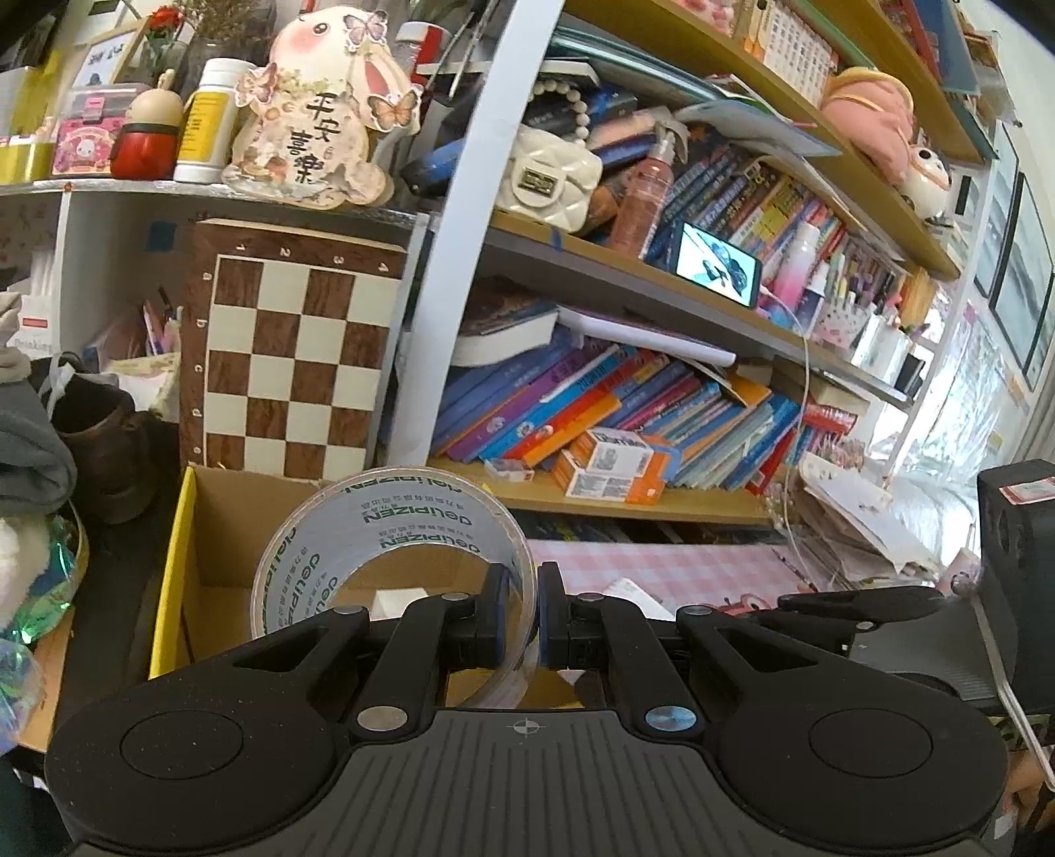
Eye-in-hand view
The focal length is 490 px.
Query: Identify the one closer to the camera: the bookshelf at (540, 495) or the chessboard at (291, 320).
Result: The chessboard is closer to the camera.
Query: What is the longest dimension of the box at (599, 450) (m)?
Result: Somewhere around 0.107m.
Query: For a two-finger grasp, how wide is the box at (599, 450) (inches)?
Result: The box at (599, 450): about 2.3in.
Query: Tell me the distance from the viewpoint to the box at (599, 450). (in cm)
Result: It's 58.1cm away.
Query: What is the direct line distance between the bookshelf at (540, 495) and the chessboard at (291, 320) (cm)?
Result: It comes to 37.3cm.
